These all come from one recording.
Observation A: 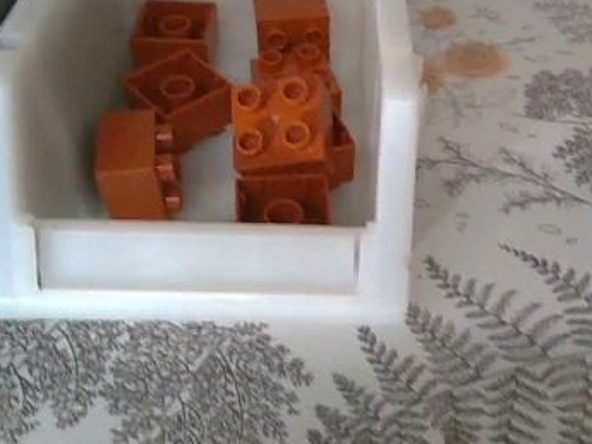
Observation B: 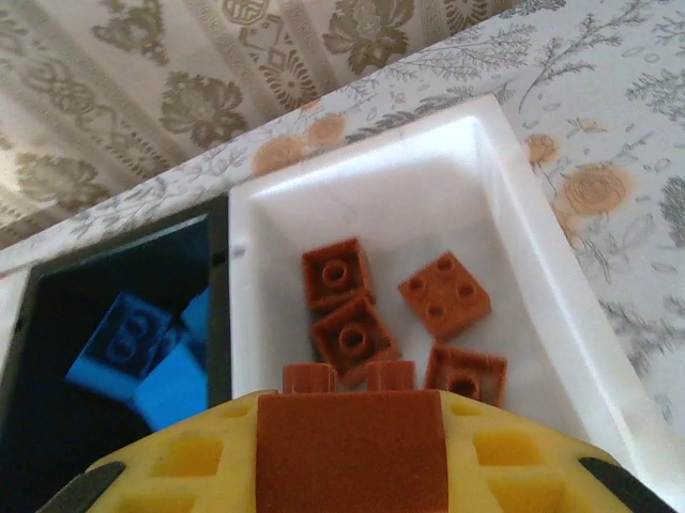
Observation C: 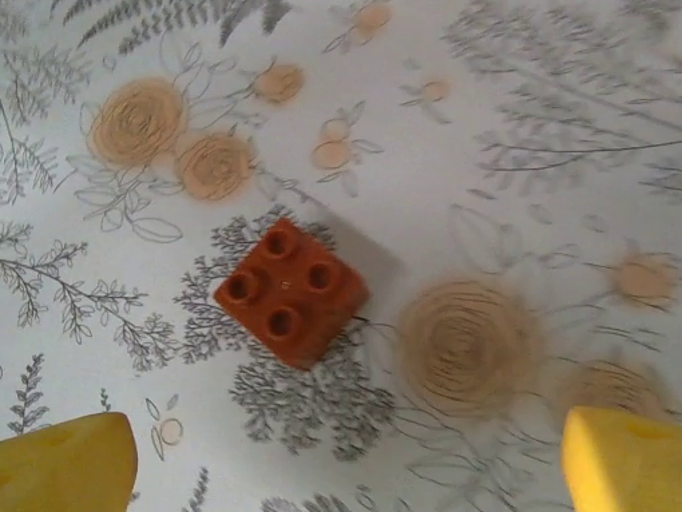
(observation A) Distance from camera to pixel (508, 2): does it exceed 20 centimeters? Yes
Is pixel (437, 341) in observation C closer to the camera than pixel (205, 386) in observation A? Yes
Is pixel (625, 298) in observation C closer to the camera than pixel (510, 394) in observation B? Yes
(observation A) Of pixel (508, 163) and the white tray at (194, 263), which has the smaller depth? The white tray at (194, 263)
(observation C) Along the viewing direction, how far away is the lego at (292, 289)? About 14.6 centimeters
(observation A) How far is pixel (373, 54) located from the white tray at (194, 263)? About 8.8 centimeters
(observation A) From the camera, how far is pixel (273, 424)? About 20.5 centimeters
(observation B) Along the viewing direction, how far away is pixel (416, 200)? About 20.1 centimeters
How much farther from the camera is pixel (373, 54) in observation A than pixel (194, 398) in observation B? 4.8 centimeters
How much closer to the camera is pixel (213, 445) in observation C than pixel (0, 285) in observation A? 4.3 centimeters
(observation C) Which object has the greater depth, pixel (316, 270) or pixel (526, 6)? Pixel (526, 6)
